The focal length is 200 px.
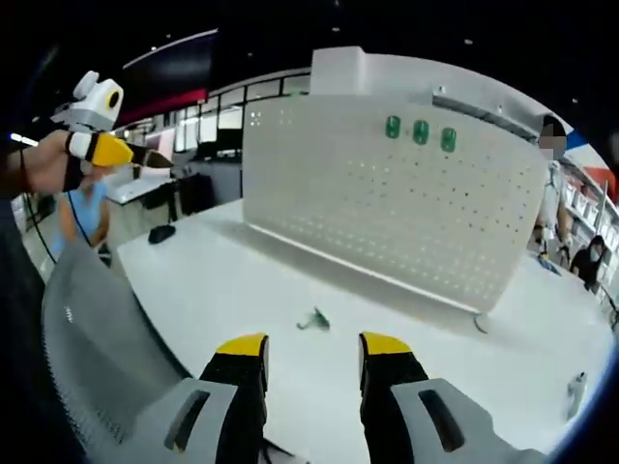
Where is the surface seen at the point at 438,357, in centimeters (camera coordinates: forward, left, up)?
(24.5, -20.3, -19.0)

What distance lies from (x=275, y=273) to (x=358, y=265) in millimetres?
186

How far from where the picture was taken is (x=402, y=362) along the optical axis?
67mm

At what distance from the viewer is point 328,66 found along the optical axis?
2144 millimetres

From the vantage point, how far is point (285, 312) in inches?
12.91

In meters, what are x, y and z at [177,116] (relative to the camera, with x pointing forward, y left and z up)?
(4.727, 4.453, 4.046)

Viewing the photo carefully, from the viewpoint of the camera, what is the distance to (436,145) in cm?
28.1

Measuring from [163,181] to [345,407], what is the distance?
0.931 meters

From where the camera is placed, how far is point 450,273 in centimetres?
34.4

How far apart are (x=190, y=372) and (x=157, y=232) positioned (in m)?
0.447

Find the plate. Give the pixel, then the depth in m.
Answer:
(387, 193), 0.365 m

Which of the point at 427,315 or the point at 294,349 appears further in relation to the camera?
the point at 427,315

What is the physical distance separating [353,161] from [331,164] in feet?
0.163

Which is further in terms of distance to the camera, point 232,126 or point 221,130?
point 232,126

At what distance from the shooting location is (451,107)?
1.608 meters

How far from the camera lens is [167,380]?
18.5cm

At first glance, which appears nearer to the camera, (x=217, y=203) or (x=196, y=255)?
(x=196, y=255)

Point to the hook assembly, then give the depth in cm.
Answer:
(312, 319), 32.1 cm

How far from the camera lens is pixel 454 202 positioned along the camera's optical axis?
0.300 metres
